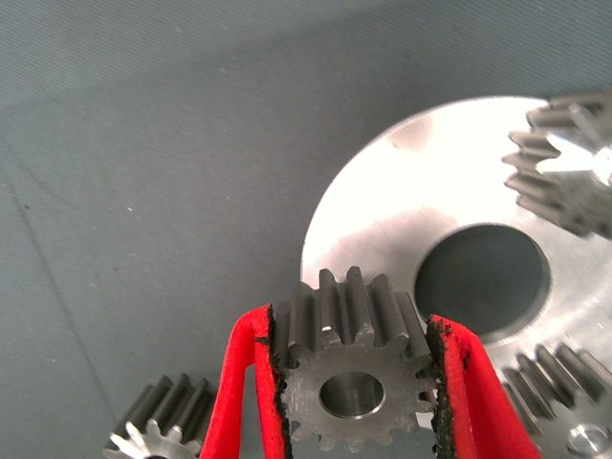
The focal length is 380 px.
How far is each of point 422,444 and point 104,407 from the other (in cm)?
16.1

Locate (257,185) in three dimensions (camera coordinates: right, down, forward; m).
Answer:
(-0.022, -0.020, 0.150)

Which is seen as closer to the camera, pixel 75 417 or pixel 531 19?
pixel 531 19

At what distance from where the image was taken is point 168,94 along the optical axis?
0.466ft

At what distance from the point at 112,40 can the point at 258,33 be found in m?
0.06

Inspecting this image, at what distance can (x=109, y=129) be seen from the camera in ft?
0.48

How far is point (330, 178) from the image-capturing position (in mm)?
148

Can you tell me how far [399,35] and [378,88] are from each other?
1.9 centimetres

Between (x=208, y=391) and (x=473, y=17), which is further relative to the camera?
(x=208, y=391)

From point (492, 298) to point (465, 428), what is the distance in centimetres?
10.0

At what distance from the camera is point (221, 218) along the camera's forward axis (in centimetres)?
15.5

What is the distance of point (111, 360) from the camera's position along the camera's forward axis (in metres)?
0.18

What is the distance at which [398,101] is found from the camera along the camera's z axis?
0.14 m

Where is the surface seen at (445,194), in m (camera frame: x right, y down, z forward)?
(0.048, -0.015, 0.136)

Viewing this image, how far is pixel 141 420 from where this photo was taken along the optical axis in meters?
0.16

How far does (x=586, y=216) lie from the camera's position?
0.360ft

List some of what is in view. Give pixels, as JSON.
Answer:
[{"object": "steel spur gear", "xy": [350, 374]}]
